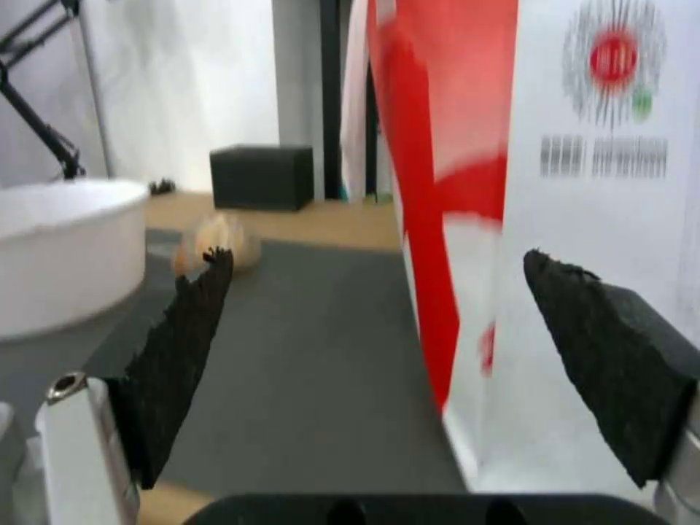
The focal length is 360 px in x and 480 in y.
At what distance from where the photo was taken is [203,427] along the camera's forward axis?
0.295 metres

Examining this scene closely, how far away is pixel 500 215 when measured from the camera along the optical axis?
19.0 centimetres

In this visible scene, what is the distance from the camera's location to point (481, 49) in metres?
0.180

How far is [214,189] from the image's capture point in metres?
0.804

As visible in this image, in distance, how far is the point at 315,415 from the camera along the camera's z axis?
0.303m

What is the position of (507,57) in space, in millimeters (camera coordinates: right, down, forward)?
(79, -77, 176)

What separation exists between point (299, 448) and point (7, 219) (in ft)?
1.653

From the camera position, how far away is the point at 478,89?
0.185m

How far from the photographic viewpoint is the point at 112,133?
3.247ft

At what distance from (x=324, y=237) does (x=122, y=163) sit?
724 millimetres

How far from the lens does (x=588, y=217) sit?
18.3cm

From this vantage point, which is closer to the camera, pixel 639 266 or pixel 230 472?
pixel 639 266

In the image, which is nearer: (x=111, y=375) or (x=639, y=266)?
(x=111, y=375)

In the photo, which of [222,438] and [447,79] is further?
[222,438]

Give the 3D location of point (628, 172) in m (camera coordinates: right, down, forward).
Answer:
(0.141, -0.034, 0.177)

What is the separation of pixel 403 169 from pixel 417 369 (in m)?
0.173

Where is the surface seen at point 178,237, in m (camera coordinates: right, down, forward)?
(-0.322, -0.035, 0.656)

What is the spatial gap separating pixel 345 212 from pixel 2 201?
0.557m

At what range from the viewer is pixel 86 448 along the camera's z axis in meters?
0.061

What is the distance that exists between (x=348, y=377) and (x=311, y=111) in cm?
78.3

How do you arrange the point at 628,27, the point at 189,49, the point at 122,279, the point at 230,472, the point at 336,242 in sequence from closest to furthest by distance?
1. the point at 628,27
2. the point at 230,472
3. the point at 122,279
4. the point at 336,242
5. the point at 189,49

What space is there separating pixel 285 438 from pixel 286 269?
0.276 metres

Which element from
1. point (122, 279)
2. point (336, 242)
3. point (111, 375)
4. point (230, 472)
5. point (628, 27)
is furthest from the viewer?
point (336, 242)
